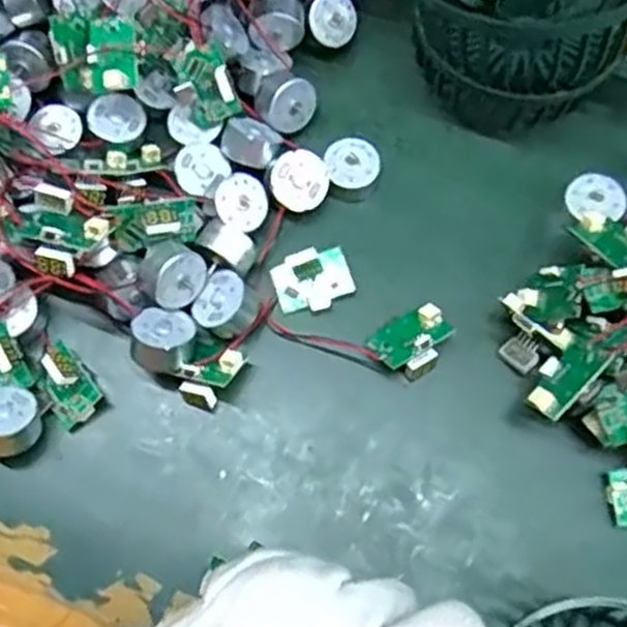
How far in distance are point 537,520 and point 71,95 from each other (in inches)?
9.90

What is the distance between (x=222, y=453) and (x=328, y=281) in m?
0.078

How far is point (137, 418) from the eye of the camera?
30.2 centimetres

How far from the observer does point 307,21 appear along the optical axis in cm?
33.2

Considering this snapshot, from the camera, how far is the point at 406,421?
0.299m

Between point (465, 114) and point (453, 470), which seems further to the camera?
point (465, 114)

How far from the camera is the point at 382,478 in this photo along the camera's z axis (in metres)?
0.291

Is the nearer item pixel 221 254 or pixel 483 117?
pixel 221 254

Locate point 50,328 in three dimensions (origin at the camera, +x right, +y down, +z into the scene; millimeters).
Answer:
(-105, 6, 310)

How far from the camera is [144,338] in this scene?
0.283 metres

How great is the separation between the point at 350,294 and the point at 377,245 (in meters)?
0.026

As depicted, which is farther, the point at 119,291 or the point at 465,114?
the point at 465,114

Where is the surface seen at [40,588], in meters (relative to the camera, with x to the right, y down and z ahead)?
(-0.097, 0.097, 0.278)

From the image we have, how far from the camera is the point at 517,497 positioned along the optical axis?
0.291 meters

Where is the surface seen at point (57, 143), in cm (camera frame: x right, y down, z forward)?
(-10.8, -7.2, 32.3)

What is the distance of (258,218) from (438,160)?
0.278 feet

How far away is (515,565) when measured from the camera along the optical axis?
0.920 feet

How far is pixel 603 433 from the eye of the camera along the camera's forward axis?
10.86 inches

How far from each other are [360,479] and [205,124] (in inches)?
6.19

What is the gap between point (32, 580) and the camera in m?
0.279

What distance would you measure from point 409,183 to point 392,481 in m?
0.125
